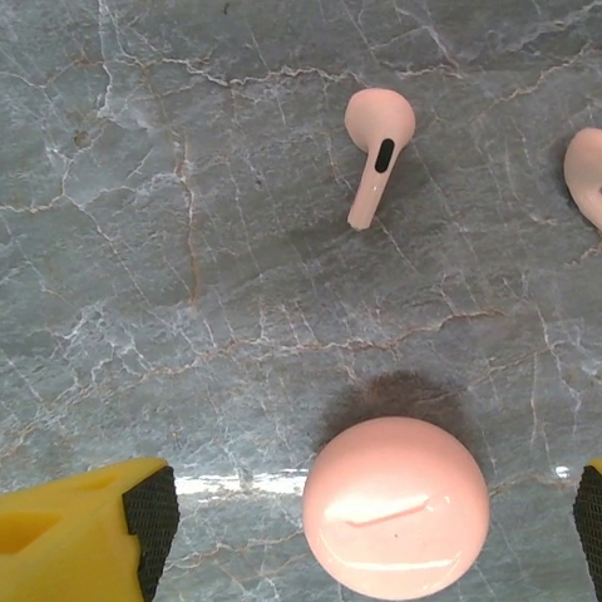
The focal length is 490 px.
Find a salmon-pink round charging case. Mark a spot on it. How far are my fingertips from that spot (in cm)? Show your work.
Where the fingertips would meet: pixel (375, 481), depth ≈ 9.3 cm
Salmon-pink round charging case: pixel (395, 501), depth ≈ 12.0 cm
Ahead = object depth - fingertip depth = 12.0 - 9.3 = 2.7 cm
Right of the fingertips ≈ 0.5 cm
Down from the fingertips ≈ 1.5 cm
Straight-line distance = sqrt(ahead^2 + right^2 + down^2) = sqrt(2.7^2 + 0.5^2 + 1.5^2) = 3.1 cm
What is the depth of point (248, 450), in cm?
14.1
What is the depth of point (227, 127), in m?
0.12
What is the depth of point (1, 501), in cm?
7.2
